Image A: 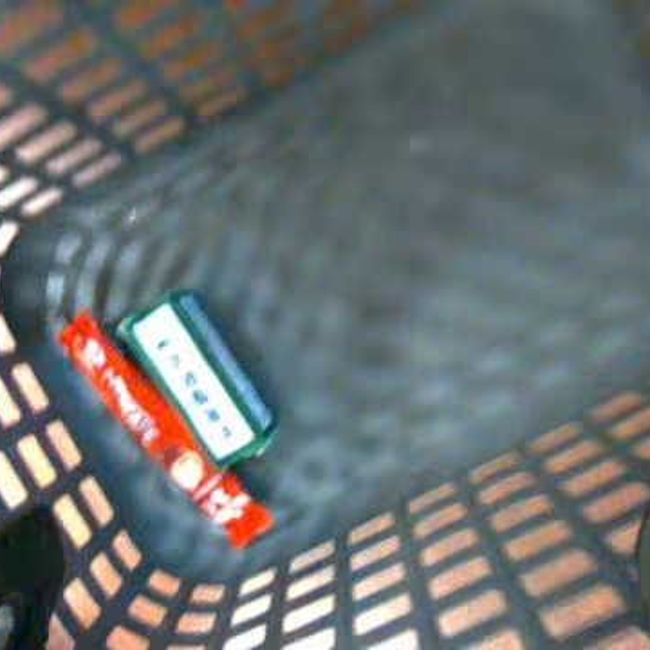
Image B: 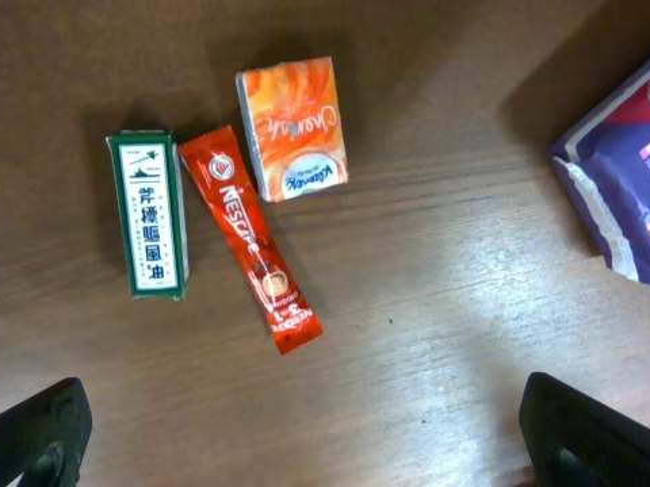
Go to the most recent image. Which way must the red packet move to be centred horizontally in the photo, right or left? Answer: right
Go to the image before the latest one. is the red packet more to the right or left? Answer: left
